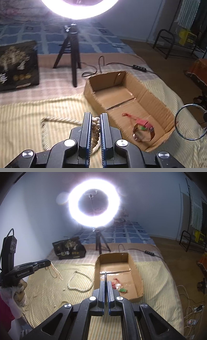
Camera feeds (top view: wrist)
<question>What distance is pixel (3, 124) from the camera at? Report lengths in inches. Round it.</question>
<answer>Roughly 10 inches.</answer>
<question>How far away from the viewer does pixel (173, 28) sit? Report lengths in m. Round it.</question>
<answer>Roughly 1.80 metres.</answer>
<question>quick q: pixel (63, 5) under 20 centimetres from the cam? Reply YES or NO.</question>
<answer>NO.</answer>
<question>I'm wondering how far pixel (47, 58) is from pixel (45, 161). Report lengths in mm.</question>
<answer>Roughly 528 millimetres.</answer>
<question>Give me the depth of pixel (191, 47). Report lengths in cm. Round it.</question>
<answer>Roughly 206 centimetres.</answer>
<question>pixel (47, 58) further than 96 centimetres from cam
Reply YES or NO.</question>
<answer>NO.</answer>
